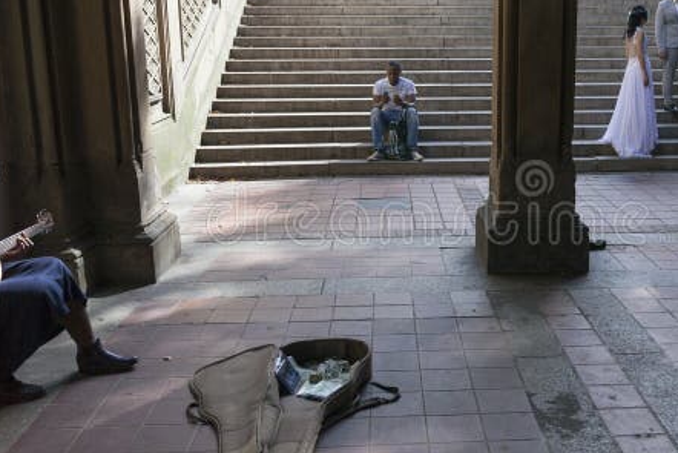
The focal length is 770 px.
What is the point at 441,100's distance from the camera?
10849 millimetres

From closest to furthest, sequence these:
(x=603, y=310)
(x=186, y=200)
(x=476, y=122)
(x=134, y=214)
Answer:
(x=603, y=310)
(x=134, y=214)
(x=186, y=200)
(x=476, y=122)

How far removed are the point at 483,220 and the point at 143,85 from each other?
8.93 ft

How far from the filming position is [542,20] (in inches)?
208

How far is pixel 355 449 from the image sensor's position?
338 centimetres

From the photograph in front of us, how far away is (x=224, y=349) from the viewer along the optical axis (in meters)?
4.51

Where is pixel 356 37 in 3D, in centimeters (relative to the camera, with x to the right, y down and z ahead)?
(30, -310, 1261)

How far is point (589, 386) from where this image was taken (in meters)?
3.82

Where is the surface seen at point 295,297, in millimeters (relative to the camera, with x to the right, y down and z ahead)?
(-284, 476, 5316)

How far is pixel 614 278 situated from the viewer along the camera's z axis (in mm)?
5418

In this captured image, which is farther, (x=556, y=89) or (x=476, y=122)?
(x=476, y=122)

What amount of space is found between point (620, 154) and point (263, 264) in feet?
18.3

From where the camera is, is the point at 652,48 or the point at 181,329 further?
the point at 652,48

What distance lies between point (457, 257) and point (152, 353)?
254 cm

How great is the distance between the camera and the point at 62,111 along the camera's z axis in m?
5.55

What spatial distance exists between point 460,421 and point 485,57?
9.41 m

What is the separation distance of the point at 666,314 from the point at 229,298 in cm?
288

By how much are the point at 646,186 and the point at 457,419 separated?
598cm

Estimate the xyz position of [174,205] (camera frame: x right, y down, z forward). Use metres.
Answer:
(-1.70, -0.23, 8.33)

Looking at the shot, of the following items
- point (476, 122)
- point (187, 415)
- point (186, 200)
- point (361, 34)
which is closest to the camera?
point (187, 415)

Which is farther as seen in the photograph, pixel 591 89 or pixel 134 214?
pixel 591 89

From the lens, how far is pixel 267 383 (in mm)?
3803

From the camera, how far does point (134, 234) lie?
18.9 ft
